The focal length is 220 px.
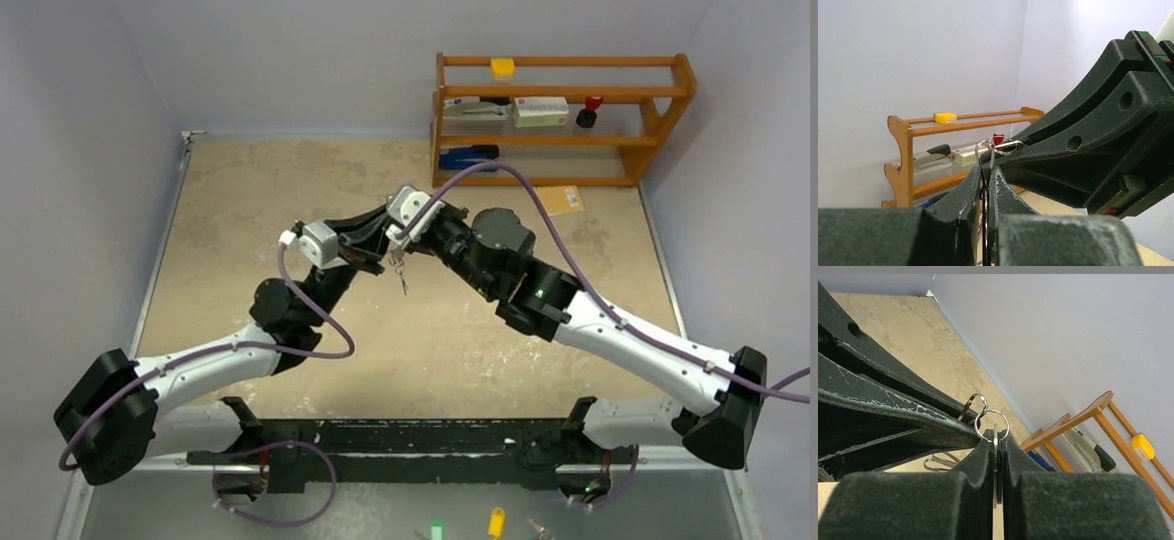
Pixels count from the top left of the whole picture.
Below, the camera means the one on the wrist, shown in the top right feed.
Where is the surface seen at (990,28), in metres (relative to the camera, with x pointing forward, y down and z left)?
(0.743, -0.368, 0.030)

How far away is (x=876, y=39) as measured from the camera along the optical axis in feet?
1.70

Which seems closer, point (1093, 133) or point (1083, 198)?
point (1093, 133)

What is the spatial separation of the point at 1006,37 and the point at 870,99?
517mm

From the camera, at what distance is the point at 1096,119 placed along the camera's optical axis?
4.06 inches

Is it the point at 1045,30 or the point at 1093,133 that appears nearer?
the point at 1093,133

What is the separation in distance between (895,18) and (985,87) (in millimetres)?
354

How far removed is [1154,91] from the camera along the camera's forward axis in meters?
0.08

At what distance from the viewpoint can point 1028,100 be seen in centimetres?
87.6

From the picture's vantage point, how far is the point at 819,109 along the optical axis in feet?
1.57

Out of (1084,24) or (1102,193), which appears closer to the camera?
(1102,193)

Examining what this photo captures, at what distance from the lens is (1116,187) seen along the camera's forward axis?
11.5 centimetres

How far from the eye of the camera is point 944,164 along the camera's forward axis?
23.85 inches

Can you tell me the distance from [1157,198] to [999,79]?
2.522 feet

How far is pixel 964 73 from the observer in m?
0.72

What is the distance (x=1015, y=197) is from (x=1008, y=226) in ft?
0.20

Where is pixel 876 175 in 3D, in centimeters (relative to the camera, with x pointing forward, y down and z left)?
(60.1, 11.4, 34.2)
